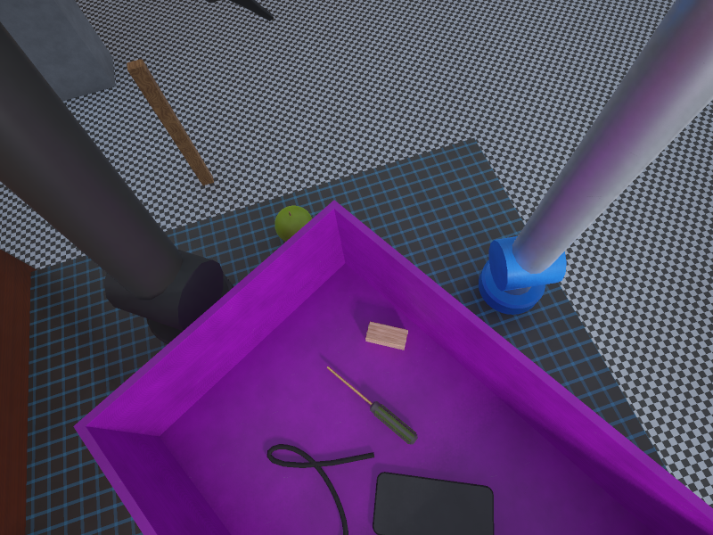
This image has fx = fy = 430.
distance from the phone at pixel x=431, y=506 to the block at pixel x=387, y=335 = 23.1 centimeters
the phone at pixel x=431, y=506-the block at pixel x=387, y=335 closer to camera = the phone
lens-to-screwdriver at pixel x=386, y=416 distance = 59.2 centimeters
depth reading for the point at x=459, y=342 = 57.0 centimeters
